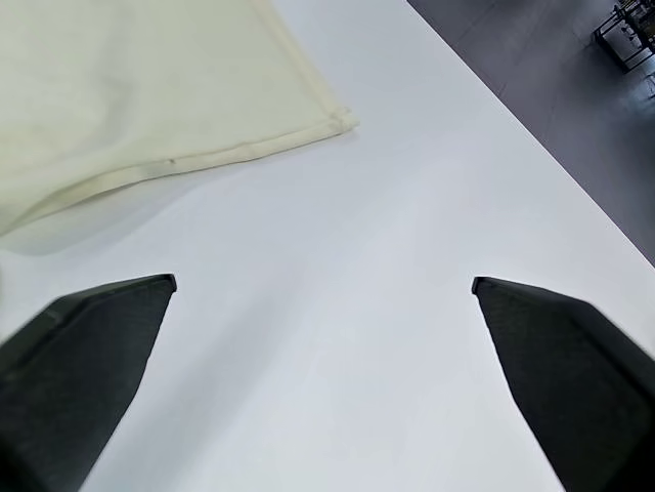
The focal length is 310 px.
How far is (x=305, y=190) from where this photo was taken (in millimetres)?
207

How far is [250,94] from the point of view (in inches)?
8.40

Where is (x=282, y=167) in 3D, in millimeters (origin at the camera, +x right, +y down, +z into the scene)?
(-29, -63, 205)

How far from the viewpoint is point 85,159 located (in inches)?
6.03

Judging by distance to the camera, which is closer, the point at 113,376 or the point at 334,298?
the point at 113,376

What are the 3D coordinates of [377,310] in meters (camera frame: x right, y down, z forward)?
(0.032, 0.030, 0.198)

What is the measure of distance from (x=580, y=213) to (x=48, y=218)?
501mm

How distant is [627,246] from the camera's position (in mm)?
410

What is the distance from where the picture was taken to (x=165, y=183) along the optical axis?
0.17 m

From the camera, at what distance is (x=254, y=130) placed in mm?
204

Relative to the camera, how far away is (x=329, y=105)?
0.25 metres

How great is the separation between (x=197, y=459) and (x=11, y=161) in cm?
15.5

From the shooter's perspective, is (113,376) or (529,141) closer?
(113,376)

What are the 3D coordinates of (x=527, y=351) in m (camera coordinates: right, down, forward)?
(0.048, 0.021, 0.074)

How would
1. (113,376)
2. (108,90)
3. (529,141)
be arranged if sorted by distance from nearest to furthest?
(113,376) → (108,90) → (529,141)

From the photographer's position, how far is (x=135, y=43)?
0.613 ft

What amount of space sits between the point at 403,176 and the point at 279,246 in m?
0.13

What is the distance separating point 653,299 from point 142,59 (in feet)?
1.93

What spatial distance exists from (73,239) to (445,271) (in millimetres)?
229

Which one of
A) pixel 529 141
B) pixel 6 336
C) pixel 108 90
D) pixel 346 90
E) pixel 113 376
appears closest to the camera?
pixel 113 376

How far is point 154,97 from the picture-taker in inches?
7.10

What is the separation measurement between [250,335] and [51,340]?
10.7 cm

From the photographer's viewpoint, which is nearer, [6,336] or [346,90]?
[6,336]
